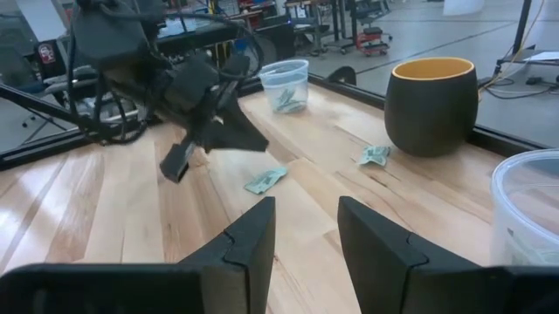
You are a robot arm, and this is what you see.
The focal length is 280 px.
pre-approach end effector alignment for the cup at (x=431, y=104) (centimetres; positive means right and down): (15.6, -0.3)
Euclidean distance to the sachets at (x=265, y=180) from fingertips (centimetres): 28.1
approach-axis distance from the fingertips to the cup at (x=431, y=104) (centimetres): 21.7
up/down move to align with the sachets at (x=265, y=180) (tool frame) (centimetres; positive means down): 10.8
